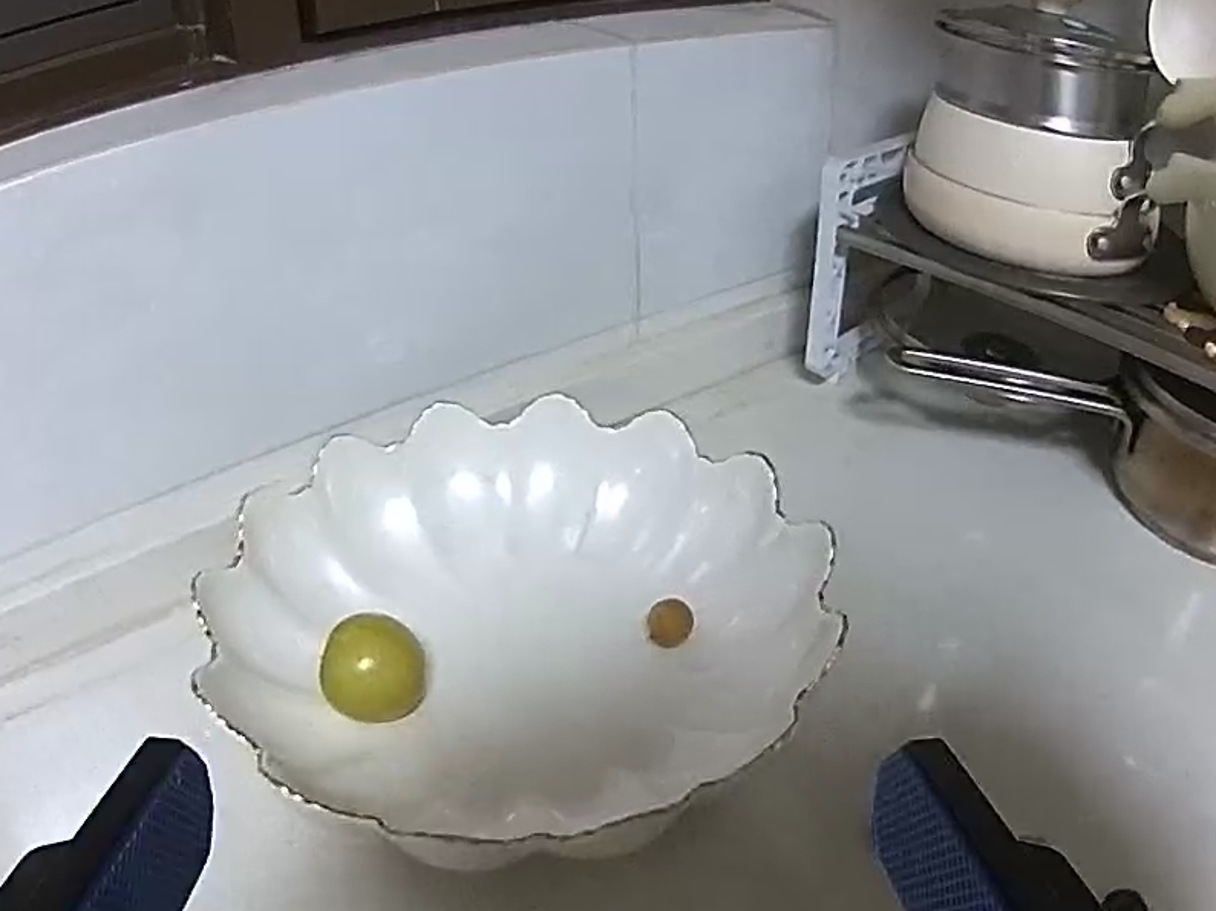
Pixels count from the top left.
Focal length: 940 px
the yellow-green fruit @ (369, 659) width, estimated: 2 in
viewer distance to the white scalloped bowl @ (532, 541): 20 in
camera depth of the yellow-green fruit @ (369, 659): 15 in
